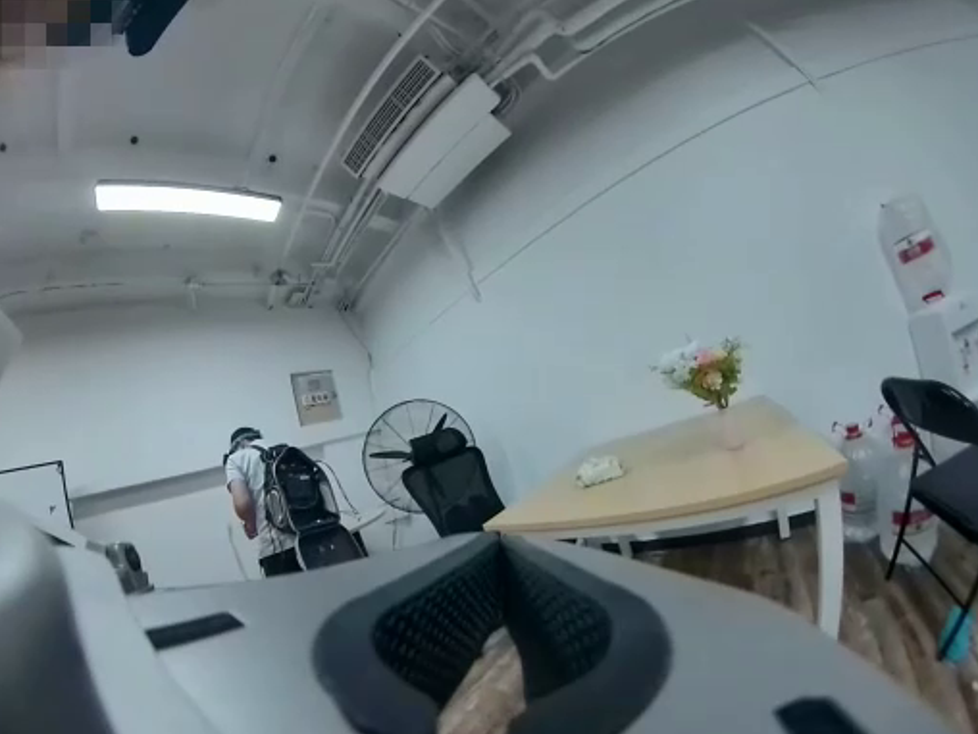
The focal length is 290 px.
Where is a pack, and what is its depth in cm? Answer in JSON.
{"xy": [597, 469], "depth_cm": 96.1}
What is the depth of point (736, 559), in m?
1.141
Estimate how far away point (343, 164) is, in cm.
141.7
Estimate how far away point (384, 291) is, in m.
2.785
